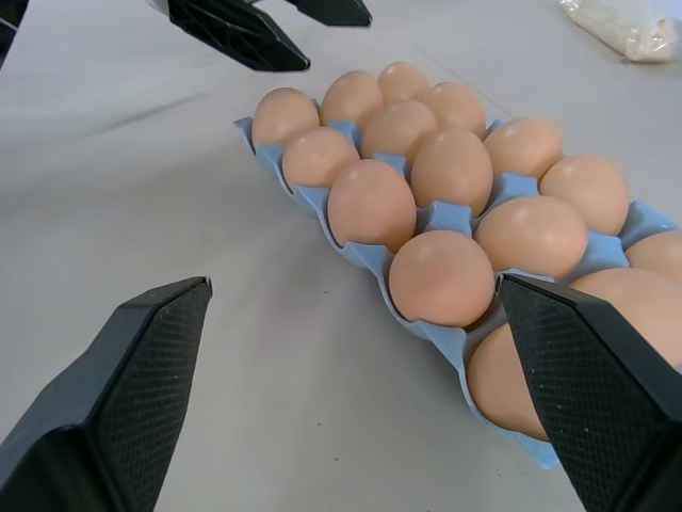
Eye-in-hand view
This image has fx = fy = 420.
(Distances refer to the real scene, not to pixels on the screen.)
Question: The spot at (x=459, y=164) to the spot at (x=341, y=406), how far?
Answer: Close to 0.128 m.

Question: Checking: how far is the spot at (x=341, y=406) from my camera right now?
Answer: Its depth is about 0.161 m.

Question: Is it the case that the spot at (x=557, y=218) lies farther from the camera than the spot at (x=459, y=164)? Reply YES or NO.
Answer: NO

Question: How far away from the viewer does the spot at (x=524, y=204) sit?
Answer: The camera is 0.186 m from the spot at (x=524, y=204).

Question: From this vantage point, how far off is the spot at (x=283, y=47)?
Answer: Approximately 0.205 m.

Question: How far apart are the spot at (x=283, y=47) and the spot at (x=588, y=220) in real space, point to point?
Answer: Looks like 0.167 m.

